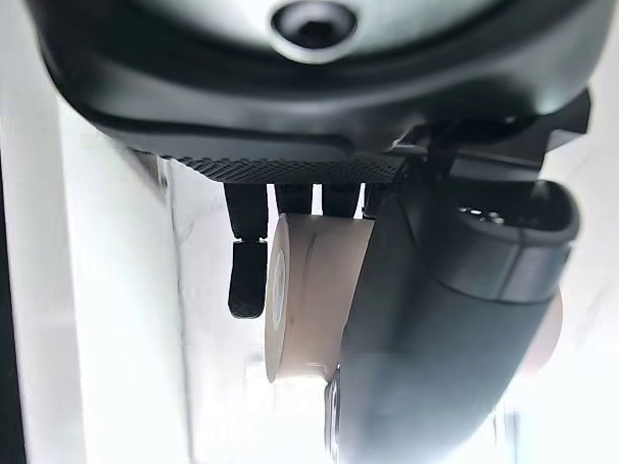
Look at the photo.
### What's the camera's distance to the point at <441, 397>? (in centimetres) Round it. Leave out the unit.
7

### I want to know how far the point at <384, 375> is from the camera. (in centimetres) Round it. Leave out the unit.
7

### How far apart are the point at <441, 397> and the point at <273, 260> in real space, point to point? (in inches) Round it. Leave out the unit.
3

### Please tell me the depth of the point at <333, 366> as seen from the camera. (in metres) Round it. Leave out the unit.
0.10

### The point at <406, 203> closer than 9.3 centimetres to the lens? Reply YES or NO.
YES

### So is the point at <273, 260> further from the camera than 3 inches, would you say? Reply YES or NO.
YES

